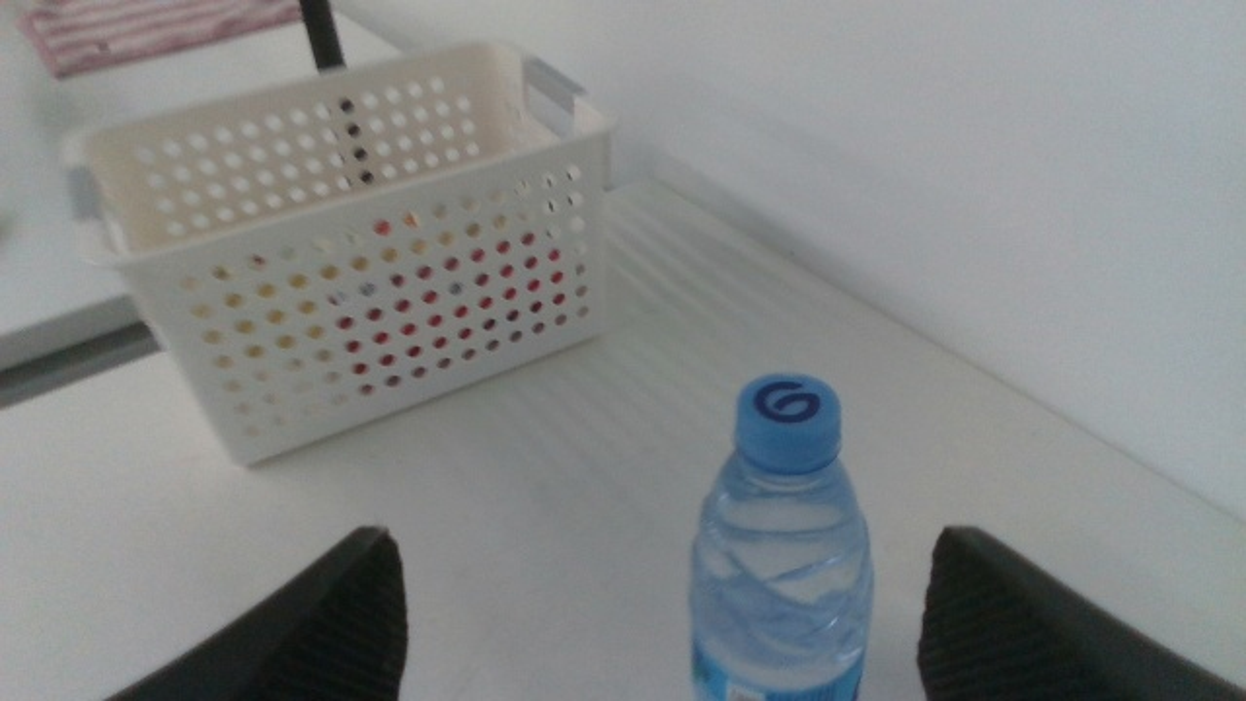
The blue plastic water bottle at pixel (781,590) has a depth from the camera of 11.1 inches.
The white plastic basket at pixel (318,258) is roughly 9.2 inches across.
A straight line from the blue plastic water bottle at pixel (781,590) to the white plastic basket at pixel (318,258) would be 10.7 inches long.
